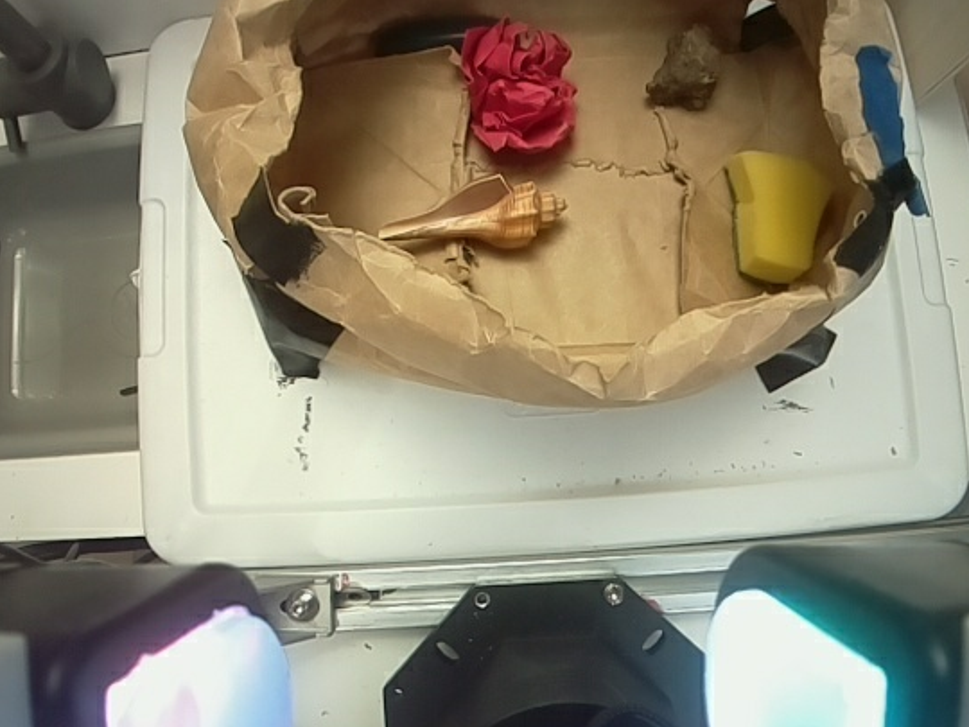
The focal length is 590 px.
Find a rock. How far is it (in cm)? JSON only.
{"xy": [686, 67], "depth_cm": 27.2}
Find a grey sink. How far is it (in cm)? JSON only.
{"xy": [24, 311], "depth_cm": 34.8}
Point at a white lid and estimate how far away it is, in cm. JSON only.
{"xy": [553, 474], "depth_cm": 27.8}
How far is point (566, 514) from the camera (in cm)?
27.6
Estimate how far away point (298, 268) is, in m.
0.175
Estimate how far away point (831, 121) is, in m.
0.188
